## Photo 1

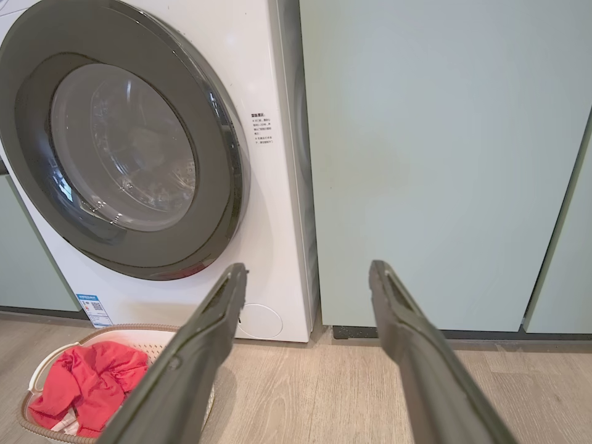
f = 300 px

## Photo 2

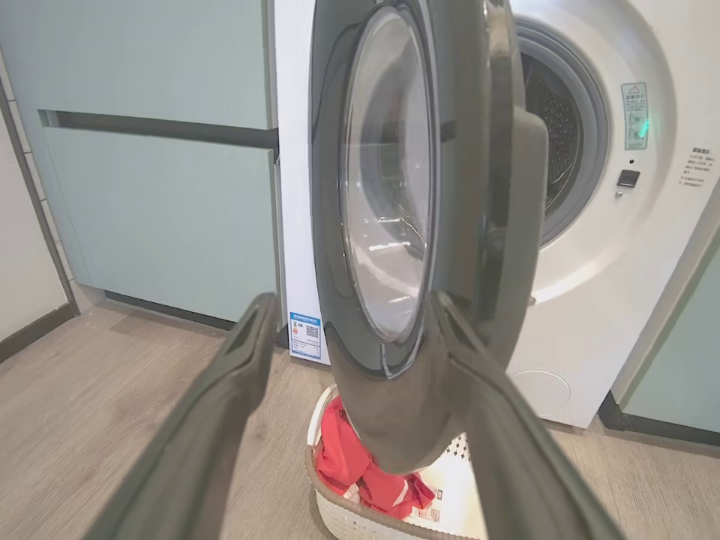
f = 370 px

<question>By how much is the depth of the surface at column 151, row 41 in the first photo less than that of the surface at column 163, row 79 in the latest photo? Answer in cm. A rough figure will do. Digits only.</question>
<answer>15</answer>
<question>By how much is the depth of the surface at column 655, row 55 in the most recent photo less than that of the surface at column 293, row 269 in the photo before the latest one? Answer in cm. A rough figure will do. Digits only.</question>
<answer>22</answer>
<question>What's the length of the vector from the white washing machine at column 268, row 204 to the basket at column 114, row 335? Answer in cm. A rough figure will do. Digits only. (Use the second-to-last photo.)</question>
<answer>44</answer>
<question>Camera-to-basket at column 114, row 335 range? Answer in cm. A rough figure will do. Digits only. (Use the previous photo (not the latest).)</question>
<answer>64</answer>
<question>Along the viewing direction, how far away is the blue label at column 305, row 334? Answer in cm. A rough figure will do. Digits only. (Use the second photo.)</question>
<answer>77</answer>
